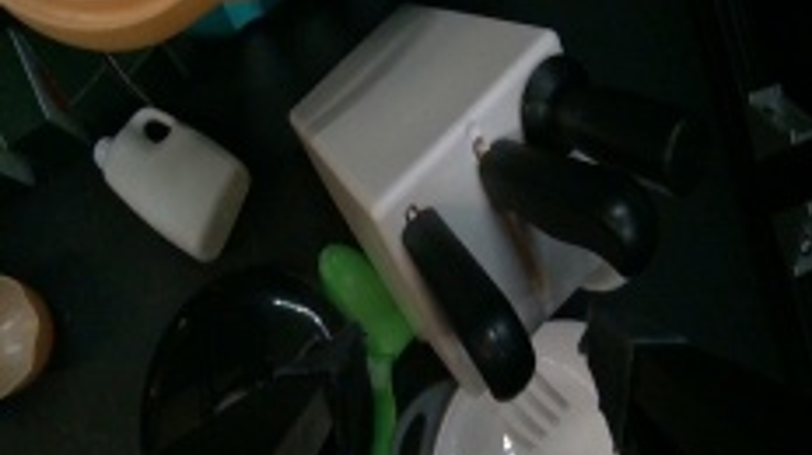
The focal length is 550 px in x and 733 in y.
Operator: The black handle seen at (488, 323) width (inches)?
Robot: Something like 0.5 inches.
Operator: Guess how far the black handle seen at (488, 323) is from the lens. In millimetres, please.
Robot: 123 millimetres or so.
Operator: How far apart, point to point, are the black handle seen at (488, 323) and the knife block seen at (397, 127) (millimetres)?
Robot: Around 82 millimetres, point to point.
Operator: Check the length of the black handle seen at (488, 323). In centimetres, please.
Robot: My estimate is 5.1 centimetres.
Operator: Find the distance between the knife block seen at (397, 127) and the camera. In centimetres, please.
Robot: Roughly 18.5 centimetres.
